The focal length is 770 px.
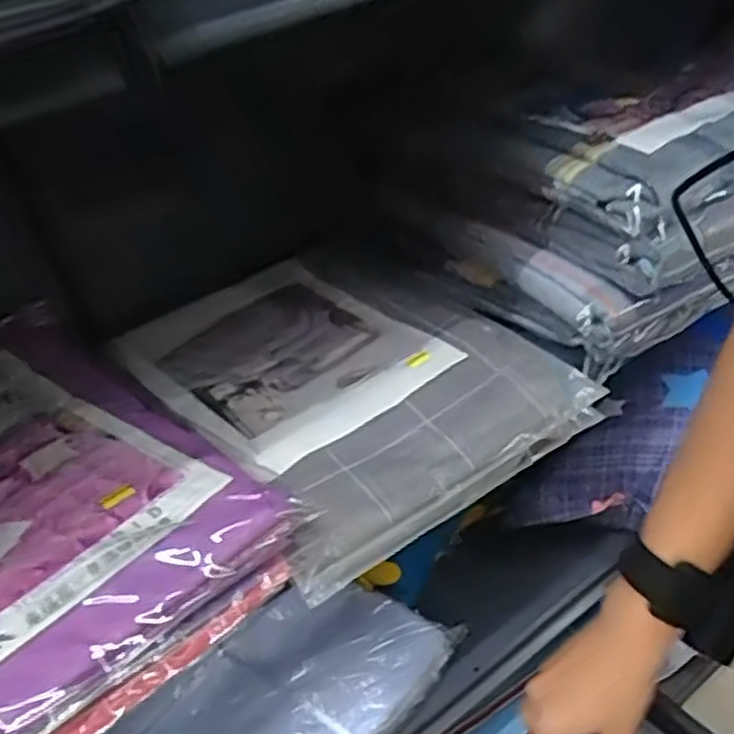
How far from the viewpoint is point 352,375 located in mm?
662

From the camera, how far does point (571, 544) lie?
3.006 ft

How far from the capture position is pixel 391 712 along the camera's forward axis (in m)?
0.733

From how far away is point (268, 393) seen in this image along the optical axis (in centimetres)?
65.3

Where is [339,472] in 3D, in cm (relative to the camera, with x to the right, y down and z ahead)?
(-1.8, 8.2, 56.9)

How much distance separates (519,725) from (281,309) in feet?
2.078

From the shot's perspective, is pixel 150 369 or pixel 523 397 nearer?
pixel 523 397

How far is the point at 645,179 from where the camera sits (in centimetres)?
62.1

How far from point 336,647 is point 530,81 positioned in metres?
0.614

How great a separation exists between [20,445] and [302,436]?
0.664 feet

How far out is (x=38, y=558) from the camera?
48.7 centimetres

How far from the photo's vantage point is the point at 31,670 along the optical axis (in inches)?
16.30

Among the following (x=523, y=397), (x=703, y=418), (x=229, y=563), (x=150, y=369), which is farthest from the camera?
(x=150, y=369)

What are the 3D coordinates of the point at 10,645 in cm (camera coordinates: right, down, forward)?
(-19.7, 15.8, 43.0)

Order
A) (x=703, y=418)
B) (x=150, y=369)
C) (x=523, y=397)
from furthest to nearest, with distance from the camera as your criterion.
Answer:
(x=150, y=369), (x=523, y=397), (x=703, y=418)

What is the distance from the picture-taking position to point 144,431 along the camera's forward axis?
23.03 inches

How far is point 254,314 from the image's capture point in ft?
2.532

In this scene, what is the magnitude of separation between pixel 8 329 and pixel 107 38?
1.383 feet

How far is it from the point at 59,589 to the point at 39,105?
252mm

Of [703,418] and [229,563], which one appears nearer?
[703,418]

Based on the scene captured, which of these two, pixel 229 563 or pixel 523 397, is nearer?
pixel 229 563

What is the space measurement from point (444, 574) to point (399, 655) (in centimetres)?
16.7

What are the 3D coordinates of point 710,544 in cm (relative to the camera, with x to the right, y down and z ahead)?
(18.7, 9.6, 39.0)
